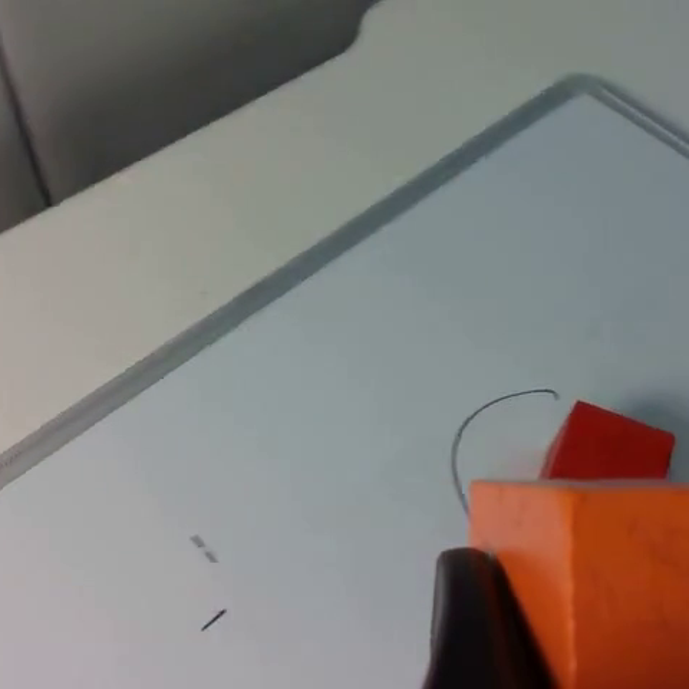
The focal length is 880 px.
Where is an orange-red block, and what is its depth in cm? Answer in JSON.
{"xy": [600, 444], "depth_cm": 39.9}
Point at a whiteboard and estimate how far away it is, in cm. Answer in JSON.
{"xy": [572, 257], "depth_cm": 54.6}
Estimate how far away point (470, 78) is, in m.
0.652
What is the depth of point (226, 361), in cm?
49.7
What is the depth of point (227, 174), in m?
0.590
